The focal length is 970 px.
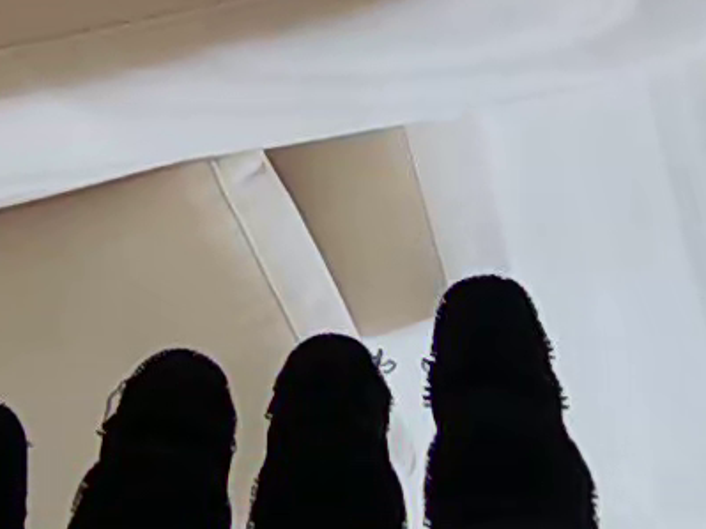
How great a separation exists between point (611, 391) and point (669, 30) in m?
0.264

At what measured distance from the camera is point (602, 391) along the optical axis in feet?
2.122

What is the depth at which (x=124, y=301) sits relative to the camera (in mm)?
516

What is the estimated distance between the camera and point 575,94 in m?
0.658

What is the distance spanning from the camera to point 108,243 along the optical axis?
1.686 feet

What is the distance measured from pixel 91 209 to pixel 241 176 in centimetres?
8.7

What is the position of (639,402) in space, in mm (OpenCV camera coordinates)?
(190, 90, 661)

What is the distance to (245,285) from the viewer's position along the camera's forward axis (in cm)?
54.5

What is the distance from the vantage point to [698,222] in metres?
0.701

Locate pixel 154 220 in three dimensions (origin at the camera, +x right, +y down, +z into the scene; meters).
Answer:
(-0.109, -0.025, 0.525)

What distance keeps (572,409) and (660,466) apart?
0.268ft

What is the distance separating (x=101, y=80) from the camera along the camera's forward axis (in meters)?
0.513

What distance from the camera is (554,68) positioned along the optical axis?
645 millimetres

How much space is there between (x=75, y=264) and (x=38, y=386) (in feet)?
0.212

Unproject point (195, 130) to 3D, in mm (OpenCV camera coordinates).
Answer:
(-88, -76, 532)

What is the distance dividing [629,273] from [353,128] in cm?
22.7

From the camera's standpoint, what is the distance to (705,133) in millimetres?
713
